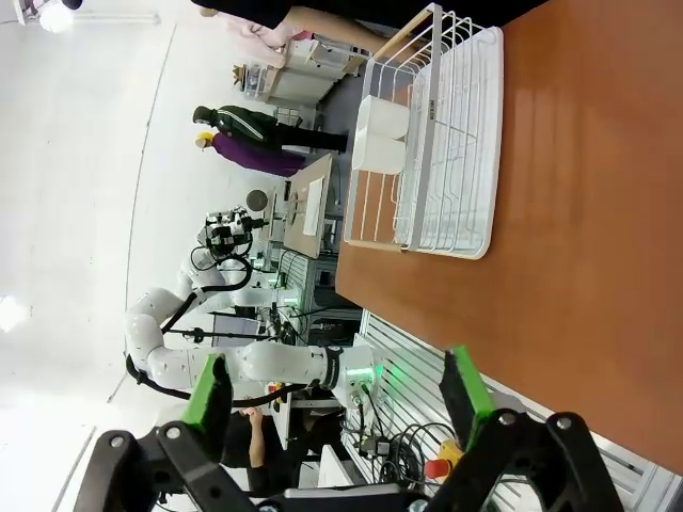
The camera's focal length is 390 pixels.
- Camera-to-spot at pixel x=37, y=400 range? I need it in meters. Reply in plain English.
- Depth: 3.15 meters.
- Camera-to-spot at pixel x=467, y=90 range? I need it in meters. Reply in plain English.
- Depth: 0.67 meters.
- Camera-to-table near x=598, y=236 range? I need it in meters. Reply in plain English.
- Depth: 0.39 meters.
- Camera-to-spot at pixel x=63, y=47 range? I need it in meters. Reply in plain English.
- Depth: 3.43 meters.
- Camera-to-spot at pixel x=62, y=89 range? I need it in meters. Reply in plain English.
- Depth: 3.52 meters.
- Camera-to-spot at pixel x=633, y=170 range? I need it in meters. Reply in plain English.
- Depth: 0.34 meters.
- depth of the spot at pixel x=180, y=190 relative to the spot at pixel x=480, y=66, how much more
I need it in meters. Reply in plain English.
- The gap is 3.54 meters.
